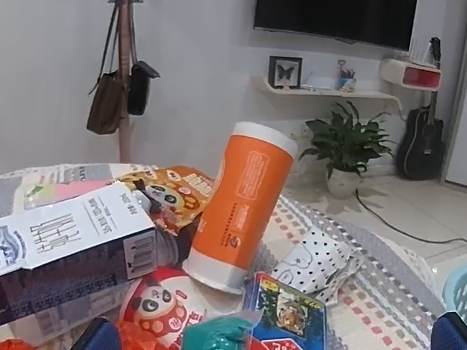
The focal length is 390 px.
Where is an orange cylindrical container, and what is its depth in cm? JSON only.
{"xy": [243, 212], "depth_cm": 25.9}
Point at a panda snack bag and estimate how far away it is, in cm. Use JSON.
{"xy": [176, 199], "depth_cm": 33.1}
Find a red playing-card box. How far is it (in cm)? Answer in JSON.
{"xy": [287, 345], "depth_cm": 23.2}
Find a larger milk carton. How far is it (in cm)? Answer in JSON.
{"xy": [56, 256], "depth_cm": 19.0}
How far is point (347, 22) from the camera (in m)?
1.944
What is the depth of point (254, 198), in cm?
26.2
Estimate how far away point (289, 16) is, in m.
1.793
